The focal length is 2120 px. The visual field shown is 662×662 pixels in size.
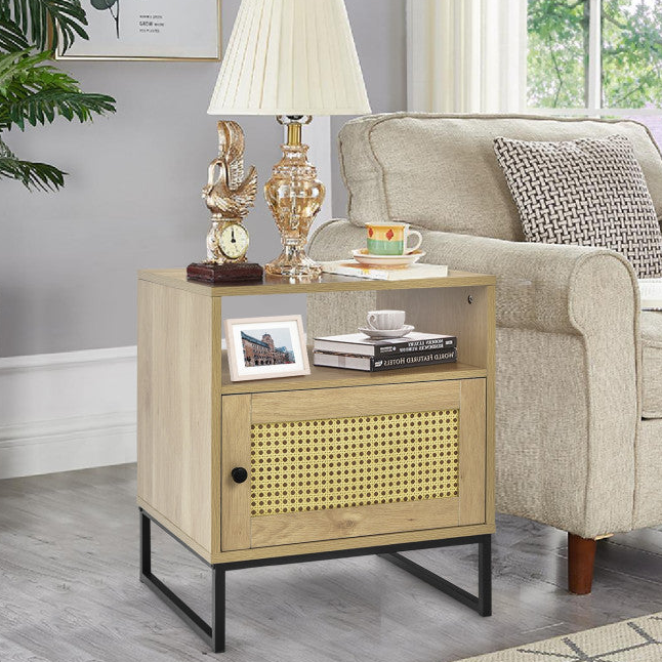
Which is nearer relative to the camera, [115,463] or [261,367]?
[261,367]

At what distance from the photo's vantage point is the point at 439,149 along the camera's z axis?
189 inches

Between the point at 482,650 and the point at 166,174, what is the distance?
2746 millimetres

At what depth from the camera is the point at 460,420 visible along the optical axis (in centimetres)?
375

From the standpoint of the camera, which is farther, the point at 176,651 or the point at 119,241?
the point at 119,241

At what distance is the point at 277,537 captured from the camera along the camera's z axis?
355 centimetres

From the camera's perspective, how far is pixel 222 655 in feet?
11.4

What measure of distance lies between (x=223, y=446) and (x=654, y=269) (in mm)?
1745

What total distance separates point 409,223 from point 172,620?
1.28 metres

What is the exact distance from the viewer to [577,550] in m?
3.96

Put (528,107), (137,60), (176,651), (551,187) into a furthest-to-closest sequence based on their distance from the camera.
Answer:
(528,107) → (137,60) → (551,187) → (176,651)

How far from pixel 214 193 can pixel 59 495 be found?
5.86 feet

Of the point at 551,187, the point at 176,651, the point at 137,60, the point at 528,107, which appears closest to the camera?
the point at 176,651

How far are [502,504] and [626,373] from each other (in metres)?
0.45

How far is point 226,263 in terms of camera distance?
140 inches

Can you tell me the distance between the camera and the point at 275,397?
352 cm

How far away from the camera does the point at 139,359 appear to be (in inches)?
159

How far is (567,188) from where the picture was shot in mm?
4736

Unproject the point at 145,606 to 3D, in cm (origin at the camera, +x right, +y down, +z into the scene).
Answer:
(-34, 50, 388)

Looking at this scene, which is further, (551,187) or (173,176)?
(173,176)

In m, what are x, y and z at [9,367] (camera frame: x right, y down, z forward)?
(-0.85, 0.10, 5.60)

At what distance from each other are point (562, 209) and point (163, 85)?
1.62 metres

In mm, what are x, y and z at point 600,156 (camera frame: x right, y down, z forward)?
(623, -404, 4903)
